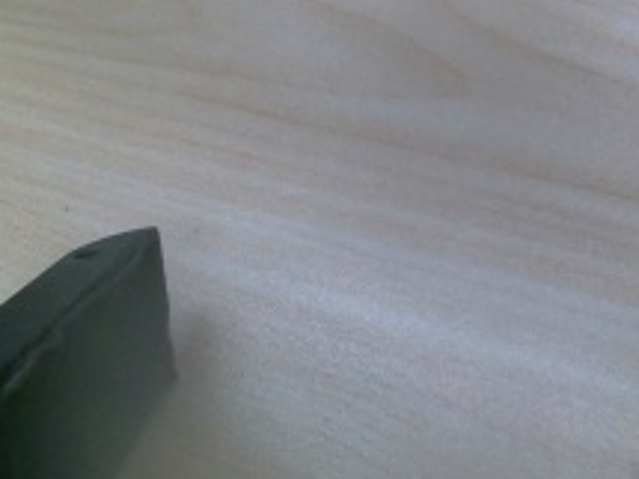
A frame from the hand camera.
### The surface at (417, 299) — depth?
About 10.5 centimeters from the camera.

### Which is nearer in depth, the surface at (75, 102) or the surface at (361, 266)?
The surface at (361, 266) sits closer.

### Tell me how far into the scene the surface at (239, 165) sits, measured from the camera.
It's roughly 12.0 centimeters from the lens.

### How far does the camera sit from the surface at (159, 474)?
The camera is 9.8 centimeters from the surface at (159, 474).

